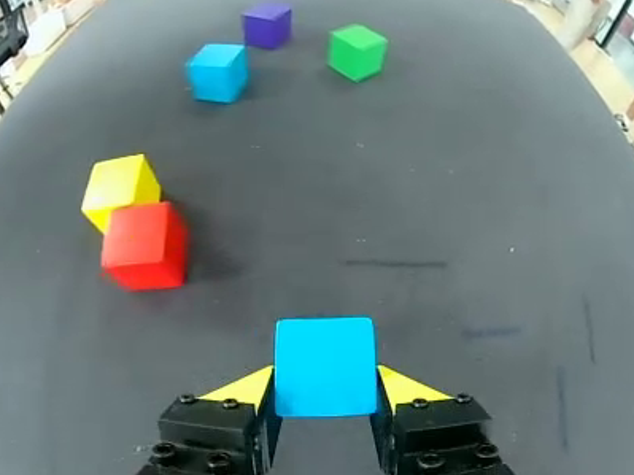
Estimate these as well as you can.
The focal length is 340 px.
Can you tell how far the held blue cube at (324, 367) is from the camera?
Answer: around 9.5 centimeters
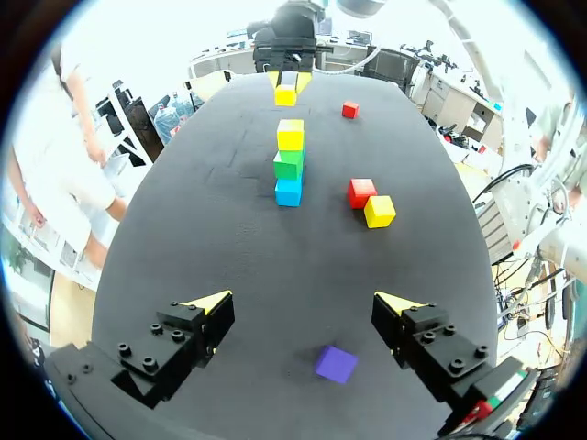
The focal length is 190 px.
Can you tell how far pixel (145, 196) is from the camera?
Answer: around 28.1 centimeters
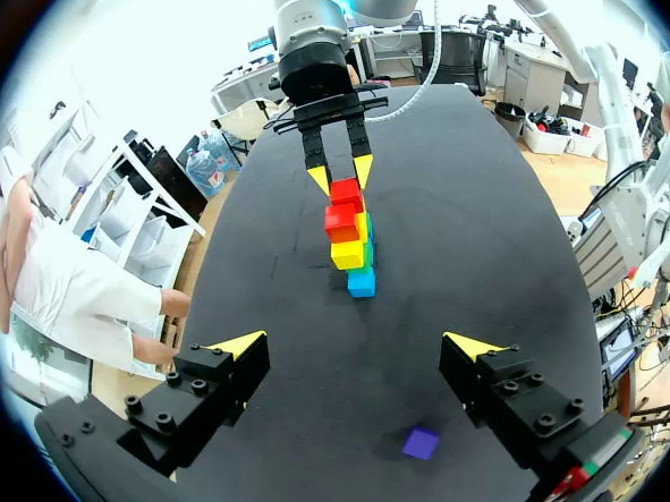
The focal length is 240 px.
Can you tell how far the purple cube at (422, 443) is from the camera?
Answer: around 17.3 centimeters
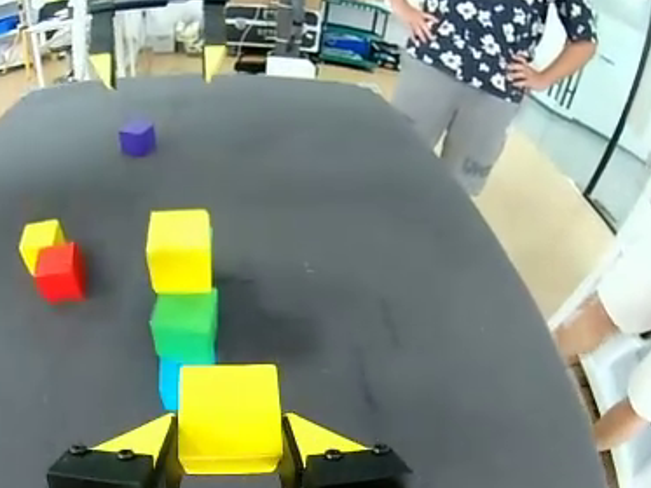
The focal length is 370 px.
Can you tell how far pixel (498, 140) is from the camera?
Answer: around 101.6 centimeters
